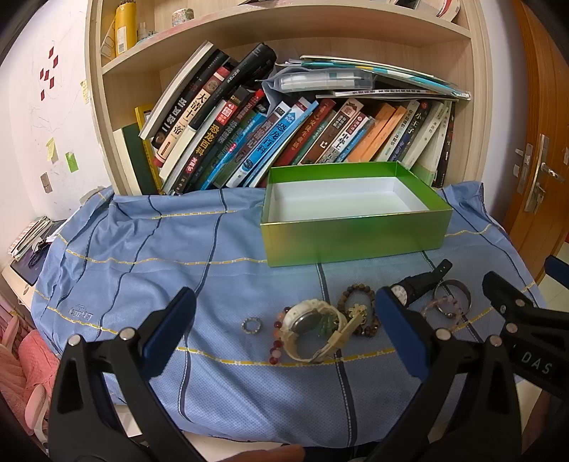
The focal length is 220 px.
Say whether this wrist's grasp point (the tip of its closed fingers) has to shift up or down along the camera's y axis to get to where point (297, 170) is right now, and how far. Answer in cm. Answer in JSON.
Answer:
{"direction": "up", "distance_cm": 14.7}

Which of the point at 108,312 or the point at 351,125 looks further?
the point at 351,125

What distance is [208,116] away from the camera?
36.2 cm

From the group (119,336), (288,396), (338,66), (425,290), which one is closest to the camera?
(119,336)

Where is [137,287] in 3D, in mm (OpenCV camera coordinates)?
(-231, 96, 277)

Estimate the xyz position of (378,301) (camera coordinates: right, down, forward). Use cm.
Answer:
(4.9, 4.0, 10.3)

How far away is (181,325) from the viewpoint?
8.6 centimetres

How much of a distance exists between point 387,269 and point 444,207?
136mm

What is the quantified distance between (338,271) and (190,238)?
0.270 m

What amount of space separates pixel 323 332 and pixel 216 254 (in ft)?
0.685

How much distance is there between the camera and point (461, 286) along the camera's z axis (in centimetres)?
22.2

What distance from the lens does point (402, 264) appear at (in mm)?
279

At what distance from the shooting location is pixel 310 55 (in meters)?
0.269

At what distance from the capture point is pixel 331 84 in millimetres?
304

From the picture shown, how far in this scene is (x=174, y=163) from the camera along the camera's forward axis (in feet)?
1.359

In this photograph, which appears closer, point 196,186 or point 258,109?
point 258,109

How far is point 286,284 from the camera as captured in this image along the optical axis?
277 millimetres

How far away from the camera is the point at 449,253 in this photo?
27.6cm

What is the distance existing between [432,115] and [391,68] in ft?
0.494

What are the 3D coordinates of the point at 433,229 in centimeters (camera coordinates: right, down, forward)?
(21.8, 0.5, 26.7)

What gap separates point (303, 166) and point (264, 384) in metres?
0.379

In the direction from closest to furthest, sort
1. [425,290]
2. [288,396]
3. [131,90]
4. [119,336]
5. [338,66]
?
[119,336] < [288,396] < [425,290] < [338,66] < [131,90]

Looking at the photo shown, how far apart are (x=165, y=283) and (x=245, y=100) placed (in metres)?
0.327

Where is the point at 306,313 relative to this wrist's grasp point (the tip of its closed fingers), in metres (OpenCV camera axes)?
(0.021, 0.048, 0.067)

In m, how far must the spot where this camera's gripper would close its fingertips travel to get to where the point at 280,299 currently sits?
0.137

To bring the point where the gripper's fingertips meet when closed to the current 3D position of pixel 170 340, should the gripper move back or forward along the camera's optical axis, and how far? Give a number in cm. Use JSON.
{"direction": "back", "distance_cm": 5.6}

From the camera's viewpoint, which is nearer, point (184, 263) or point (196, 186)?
point (184, 263)
